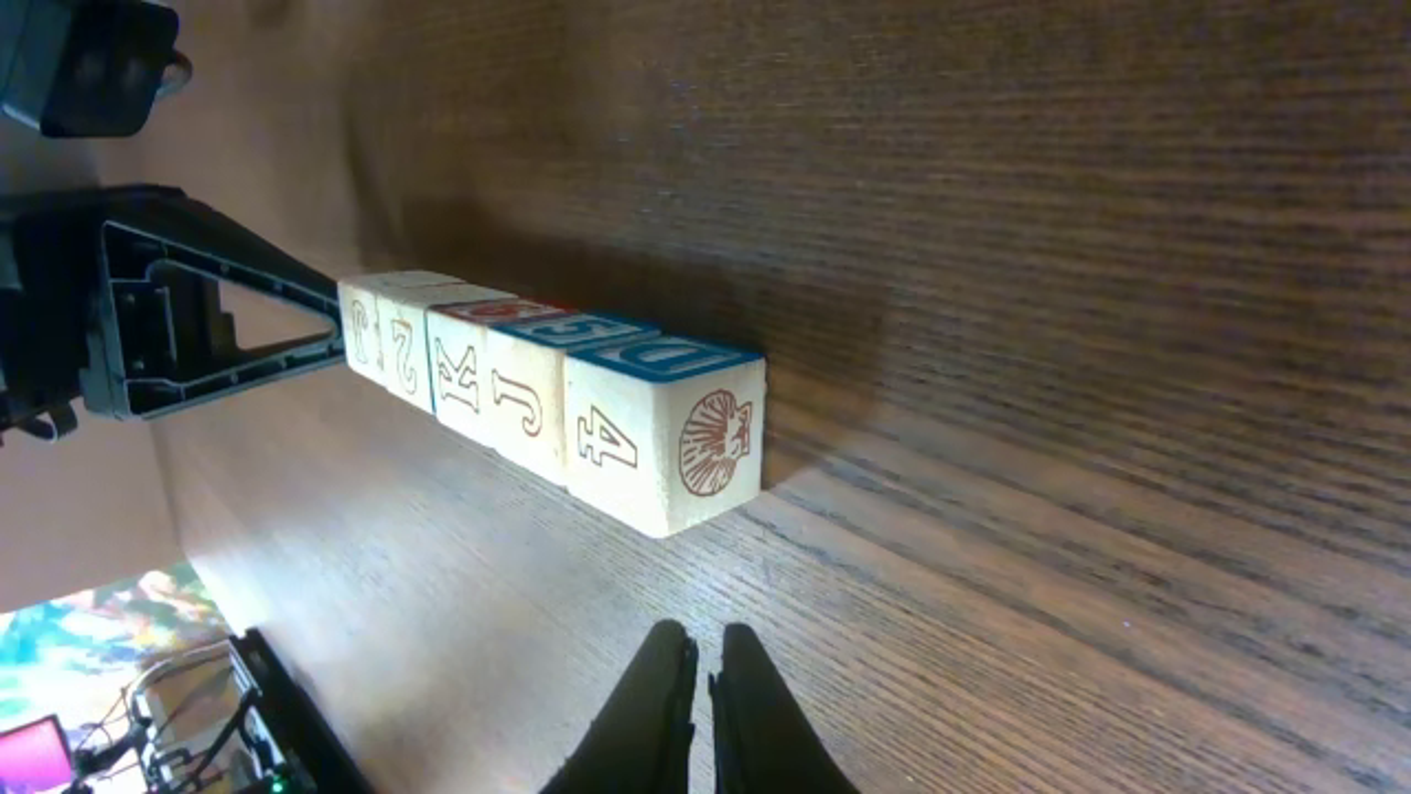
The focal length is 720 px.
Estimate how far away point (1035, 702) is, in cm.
11.8
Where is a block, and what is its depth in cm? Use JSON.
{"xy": [664, 395], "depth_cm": 12.5}
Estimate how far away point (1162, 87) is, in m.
0.090
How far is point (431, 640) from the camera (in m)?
0.315
